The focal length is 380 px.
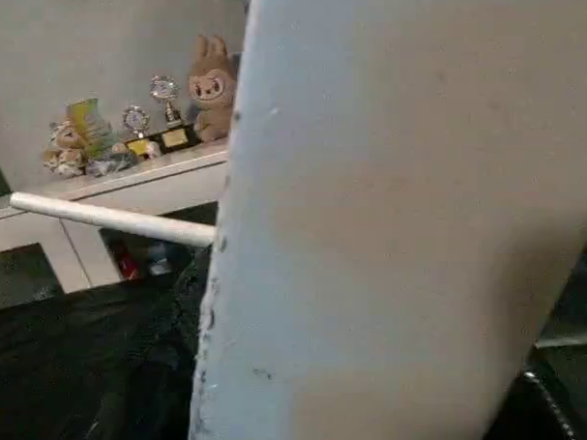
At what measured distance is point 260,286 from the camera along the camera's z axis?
53mm

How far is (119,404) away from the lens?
5.9 cm

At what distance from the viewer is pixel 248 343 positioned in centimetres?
5.5

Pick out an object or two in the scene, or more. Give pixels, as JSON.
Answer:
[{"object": "leg", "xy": [117, 219]}]

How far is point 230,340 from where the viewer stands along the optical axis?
55 millimetres

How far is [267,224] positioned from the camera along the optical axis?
50mm

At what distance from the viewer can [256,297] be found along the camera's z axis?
53mm

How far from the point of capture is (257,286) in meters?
0.053

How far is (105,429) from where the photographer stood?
57 millimetres
